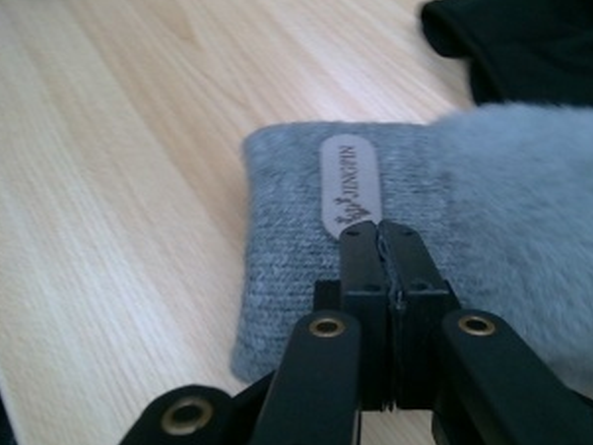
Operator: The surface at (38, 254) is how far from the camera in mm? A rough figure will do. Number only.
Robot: 162
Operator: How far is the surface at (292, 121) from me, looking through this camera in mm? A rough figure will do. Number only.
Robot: 176
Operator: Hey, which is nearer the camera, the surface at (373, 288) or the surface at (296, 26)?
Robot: surface at (373, 288)
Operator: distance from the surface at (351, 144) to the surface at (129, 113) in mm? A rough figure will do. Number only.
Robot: 101
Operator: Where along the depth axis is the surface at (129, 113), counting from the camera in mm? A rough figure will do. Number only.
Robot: 189
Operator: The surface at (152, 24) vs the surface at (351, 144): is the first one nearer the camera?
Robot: No.
